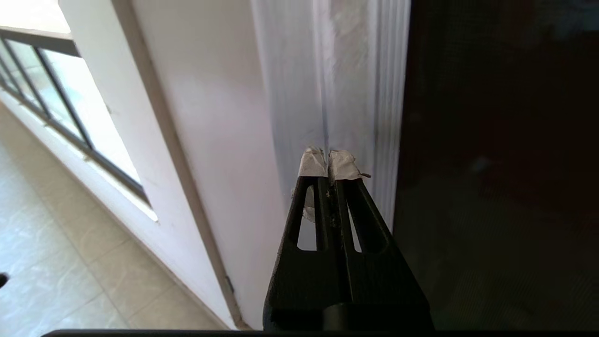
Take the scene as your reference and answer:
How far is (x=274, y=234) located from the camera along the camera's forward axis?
0.650m

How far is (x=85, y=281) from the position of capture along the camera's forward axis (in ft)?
5.528

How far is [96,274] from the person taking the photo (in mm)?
1712

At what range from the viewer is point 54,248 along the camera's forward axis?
190.4 centimetres

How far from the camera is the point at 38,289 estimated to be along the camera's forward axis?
1.670 metres

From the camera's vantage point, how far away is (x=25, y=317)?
1.549 metres

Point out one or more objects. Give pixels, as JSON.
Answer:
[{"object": "window", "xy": [61, 107]}]

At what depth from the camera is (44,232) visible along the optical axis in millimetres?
2028

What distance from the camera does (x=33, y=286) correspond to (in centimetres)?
168.9
